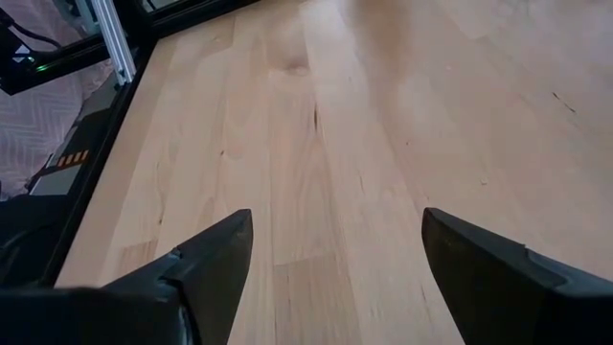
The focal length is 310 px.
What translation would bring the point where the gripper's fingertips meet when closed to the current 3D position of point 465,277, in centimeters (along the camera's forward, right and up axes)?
(-2.8, 3.1, -0.9)

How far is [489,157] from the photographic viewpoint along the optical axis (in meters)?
0.193

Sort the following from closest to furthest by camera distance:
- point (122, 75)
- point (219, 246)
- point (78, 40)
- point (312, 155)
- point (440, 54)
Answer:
1. point (219, 246)
2. point (312, 155)
3. point (440, 54)
4. point (122, 75)
5. point (78, 40)

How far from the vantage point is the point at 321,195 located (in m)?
0.213

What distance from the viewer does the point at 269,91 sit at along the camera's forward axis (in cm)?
30.8

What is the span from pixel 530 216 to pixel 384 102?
0.131 metres

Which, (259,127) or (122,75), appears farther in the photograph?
(122,75)

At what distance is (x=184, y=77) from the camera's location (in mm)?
381

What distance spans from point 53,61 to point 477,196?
0.648m

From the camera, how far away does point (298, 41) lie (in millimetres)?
350

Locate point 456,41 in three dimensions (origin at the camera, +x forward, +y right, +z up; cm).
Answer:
(26.9, 12.9, 11.5)

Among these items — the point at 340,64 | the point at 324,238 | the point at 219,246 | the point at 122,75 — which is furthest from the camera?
the point at 122,75

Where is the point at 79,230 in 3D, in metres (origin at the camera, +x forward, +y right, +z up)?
(0.268, -0.198, -0.049)

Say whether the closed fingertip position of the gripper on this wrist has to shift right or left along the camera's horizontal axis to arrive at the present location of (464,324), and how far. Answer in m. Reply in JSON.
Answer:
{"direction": "right", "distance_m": 0.031}

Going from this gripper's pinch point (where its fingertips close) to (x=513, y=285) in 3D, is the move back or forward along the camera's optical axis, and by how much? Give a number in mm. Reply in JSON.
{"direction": "back", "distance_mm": 44}

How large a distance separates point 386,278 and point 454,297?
0.271 ft

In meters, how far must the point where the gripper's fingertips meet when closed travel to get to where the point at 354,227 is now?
0.085

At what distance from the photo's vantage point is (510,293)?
6.5 cm

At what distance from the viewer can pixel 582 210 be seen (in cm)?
15.9

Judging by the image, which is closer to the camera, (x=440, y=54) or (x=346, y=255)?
(x=346, y=255)

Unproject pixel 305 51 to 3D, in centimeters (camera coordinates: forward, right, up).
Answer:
(33.3, -0.3, 13.1)

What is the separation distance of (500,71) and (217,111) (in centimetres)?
25.0

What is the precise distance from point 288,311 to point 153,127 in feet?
0.837

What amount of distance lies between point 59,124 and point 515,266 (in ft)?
9.585

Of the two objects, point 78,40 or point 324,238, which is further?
point 78,40

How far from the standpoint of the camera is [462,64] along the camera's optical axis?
250 millimetres

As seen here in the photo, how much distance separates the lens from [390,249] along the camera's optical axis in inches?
6.93
